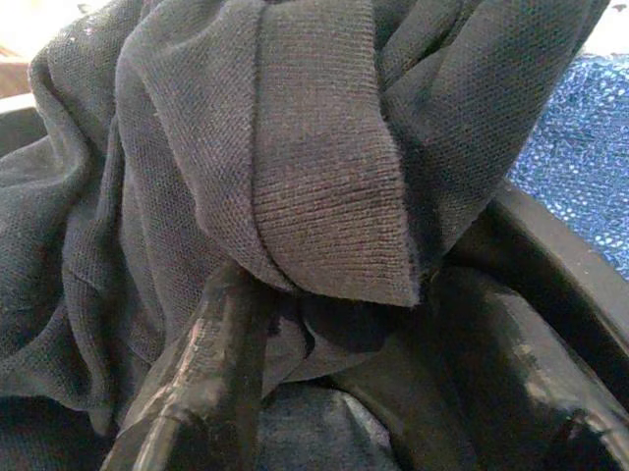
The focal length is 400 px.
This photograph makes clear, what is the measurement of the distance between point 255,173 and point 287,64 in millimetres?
20

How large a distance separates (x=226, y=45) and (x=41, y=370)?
0.321ft

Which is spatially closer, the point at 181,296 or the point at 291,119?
the point at 291,119

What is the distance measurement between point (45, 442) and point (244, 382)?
9.5 cm

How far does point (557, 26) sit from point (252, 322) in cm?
6.9

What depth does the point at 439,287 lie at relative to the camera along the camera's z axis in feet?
0.301

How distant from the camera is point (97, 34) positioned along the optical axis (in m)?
0.107

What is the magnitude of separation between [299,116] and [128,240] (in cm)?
6.6

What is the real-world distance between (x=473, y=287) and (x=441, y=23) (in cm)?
5.1

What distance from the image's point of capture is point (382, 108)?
2.90 inches

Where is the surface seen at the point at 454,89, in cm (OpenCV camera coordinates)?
(2.2, -2.3, 6.4)

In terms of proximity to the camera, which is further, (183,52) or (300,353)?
(300,353)

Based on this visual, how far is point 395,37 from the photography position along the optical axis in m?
0.076

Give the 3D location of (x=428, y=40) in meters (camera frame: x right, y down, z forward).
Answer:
(0.020, -0.036, 0.075)

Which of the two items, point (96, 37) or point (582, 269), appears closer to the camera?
point (582, 269)

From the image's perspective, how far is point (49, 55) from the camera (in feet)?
0.357

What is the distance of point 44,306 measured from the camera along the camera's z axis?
4.33 inches

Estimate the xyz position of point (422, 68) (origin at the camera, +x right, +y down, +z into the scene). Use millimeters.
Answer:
(19, -30, 73)

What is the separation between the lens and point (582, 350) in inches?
2.63

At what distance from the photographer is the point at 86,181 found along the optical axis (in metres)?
0.112

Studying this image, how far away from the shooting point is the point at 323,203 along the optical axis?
0.211 ft
